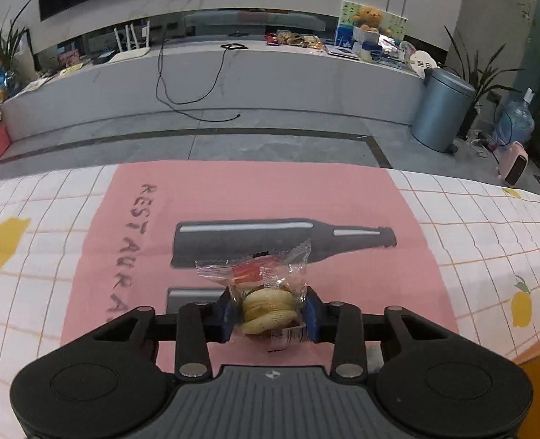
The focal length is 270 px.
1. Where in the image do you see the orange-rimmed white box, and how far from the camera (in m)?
not in frame
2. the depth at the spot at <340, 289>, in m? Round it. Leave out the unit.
0.17
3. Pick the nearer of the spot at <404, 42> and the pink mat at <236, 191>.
pink mat at <236, 191>
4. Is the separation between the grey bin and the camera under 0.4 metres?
no
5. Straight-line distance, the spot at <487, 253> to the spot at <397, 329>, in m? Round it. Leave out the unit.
0.21
